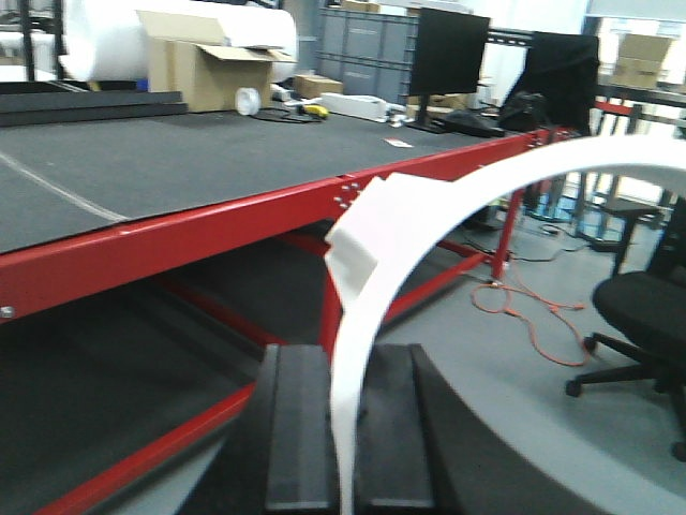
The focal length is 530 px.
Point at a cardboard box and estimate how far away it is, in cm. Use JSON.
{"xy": [191, 63], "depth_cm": 184.3}
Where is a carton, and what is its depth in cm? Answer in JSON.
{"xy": [641, 53], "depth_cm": 334.5}
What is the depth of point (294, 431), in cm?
8.6
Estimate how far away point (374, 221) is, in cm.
12.2
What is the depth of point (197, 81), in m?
1.886
